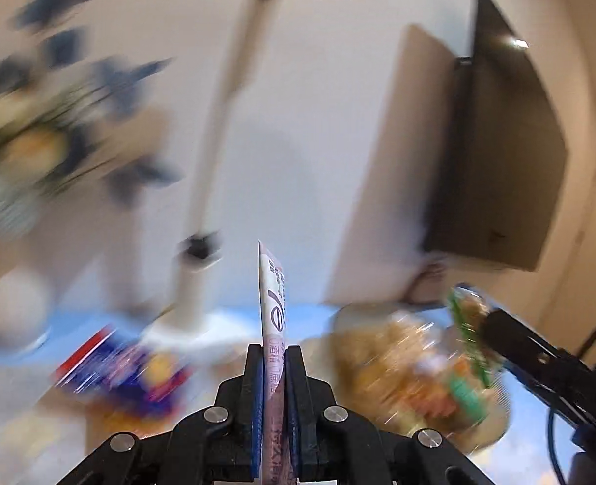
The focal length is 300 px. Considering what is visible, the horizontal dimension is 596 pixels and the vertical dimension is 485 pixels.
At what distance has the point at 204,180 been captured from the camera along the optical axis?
293mm

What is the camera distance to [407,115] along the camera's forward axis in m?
0.474

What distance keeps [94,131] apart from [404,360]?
45.2cm

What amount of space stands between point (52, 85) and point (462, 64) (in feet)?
2.193

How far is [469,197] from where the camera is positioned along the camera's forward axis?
0.501 meters

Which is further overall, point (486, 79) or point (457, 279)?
point (457, 279)

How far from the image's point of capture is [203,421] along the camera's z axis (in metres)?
0.069

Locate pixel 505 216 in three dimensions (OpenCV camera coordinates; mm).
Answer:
(512, -76, 615)

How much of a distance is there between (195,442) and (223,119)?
0.908 feet

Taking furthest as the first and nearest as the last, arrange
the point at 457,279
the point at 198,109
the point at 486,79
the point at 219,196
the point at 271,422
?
the point at 457,279 → the point at 486,79 → the point at 219,196 → the point at 198,109 → the point at 271,422

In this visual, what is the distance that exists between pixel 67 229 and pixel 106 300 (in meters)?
0.115

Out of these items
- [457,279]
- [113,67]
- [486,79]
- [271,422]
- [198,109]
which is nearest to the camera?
[271,422]

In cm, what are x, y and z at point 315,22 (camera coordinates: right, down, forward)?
(3.3, -30.3, 33.6)

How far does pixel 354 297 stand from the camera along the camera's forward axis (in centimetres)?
59.7

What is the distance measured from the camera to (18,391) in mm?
176

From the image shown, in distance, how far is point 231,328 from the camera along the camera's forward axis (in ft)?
1.291

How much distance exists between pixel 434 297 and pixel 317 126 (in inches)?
21.26

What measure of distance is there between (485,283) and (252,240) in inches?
33.73

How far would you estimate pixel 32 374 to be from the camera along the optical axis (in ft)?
0.678

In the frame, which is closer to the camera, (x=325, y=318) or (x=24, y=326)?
(x=24, y=326)

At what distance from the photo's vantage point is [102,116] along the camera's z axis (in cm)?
26.2

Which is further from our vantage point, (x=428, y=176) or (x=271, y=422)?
(x=428, y=176)

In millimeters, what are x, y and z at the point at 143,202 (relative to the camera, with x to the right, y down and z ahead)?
(-183, -52, 328)
